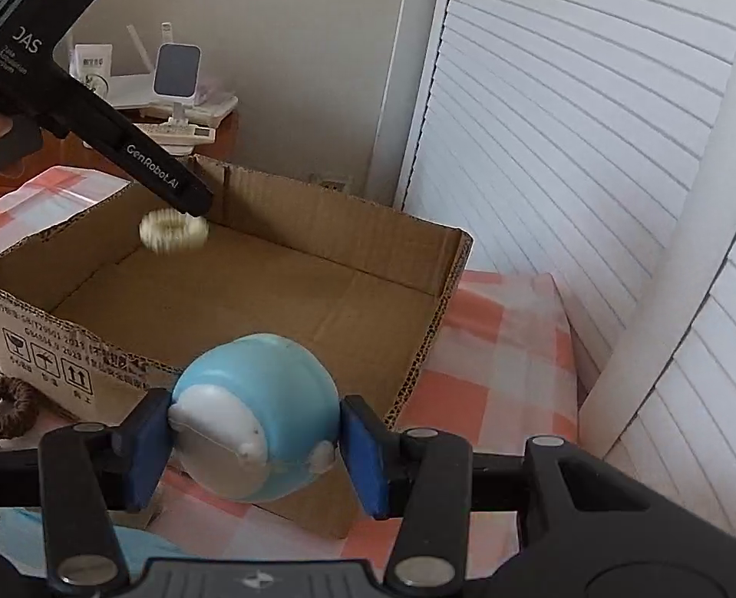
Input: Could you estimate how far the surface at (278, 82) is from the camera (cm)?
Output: 100.6 cm
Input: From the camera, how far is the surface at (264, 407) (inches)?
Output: 4.7 in
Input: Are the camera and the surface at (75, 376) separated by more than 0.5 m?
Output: no
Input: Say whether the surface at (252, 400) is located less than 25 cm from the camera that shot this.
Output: yes
